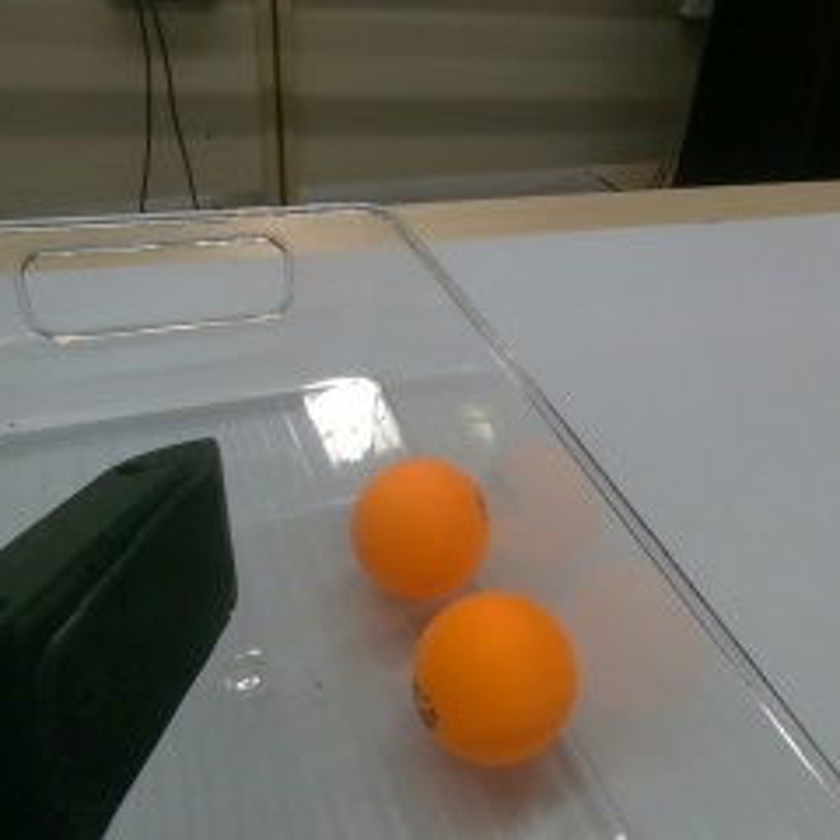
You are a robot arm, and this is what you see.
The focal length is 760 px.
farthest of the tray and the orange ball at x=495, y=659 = tray
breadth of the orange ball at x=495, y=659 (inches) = 1.5
